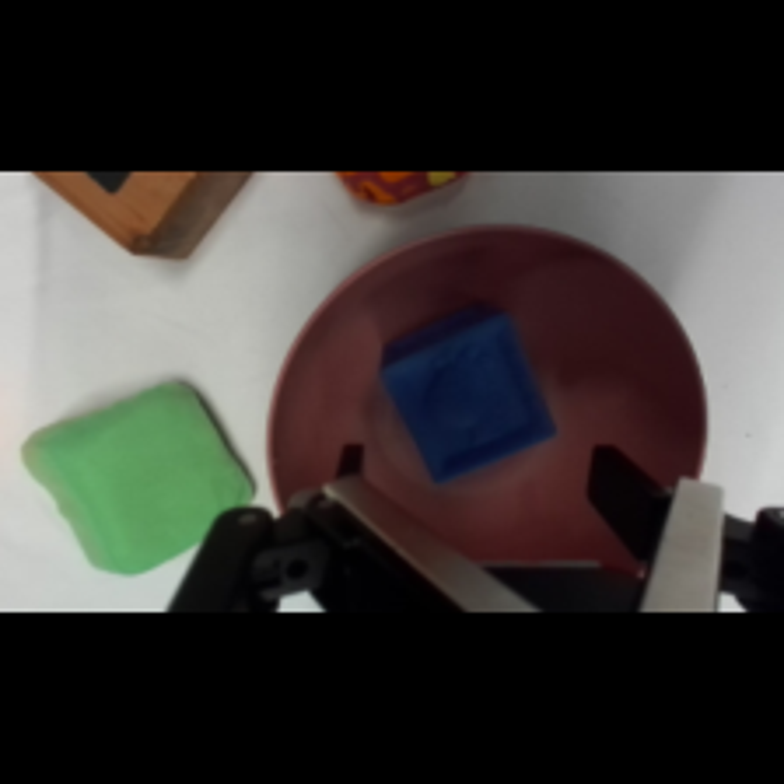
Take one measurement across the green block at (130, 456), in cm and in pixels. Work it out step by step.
True span ≈ 7.9 cm
Endpoints: (99, 406), (187, 549)
Span in pixels = √((187 - 99)² + (549 - 406)²) = 168 px
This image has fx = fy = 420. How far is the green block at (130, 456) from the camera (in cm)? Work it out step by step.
Distance from the camera = focal length · true span / span in pixels = 420 · 7.9 / 168 = 19.8 cm
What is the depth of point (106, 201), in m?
0.168
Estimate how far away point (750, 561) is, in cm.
9.8
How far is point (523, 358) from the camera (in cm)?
16.5
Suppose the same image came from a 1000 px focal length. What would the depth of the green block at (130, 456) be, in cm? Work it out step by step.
Distance from the camera = focal length · true span / span in pixels = 1000 · 7.9 / 168 = 47.0 cm
